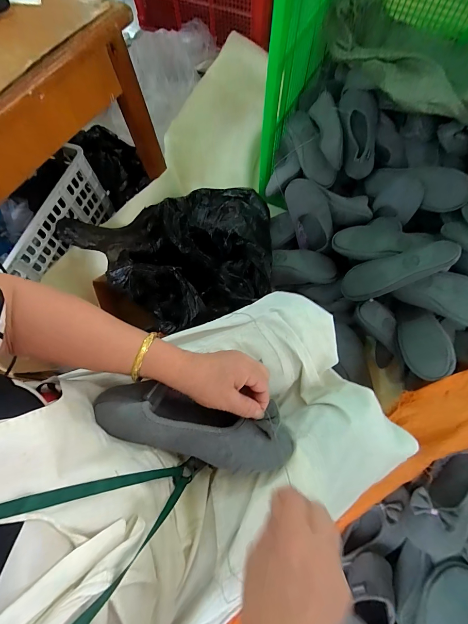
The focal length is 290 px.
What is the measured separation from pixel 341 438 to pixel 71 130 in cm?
67.9

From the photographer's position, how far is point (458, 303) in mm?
646

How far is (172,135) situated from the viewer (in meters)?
0.960

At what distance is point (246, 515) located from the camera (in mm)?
348

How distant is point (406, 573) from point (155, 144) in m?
1.069

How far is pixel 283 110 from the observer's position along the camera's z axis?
2.640ft

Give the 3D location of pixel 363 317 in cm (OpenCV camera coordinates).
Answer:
(32.3, 1.4, 73.0)

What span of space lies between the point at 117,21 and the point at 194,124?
0.560 m

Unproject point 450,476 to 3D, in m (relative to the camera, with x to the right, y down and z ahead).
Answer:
(0.481, 0.365, 0.648)

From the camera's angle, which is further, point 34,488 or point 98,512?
point 98,512

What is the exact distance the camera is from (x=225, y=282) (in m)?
0.707

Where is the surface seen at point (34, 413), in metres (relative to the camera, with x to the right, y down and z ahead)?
(-0.141, 0.072, 0.206)

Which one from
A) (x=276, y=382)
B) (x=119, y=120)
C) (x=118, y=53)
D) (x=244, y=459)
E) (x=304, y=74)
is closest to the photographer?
(x=244, y=459)

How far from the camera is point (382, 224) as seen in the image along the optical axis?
2.480 feet

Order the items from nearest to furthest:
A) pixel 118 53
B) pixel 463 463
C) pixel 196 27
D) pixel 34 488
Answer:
pixel 34 488, pixel 118 53, pixel 463 463, pixel 196 27

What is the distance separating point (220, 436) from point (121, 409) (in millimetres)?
115

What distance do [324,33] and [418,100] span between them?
0.297 meters

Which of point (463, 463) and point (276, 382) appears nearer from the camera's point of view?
point (276, 382)

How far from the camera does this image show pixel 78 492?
21.1cm

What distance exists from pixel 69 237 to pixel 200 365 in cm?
63.7

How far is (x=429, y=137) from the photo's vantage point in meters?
0.740

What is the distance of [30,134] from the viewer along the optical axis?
47.0 centimetres

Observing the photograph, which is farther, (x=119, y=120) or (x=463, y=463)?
(x=119, y=120)
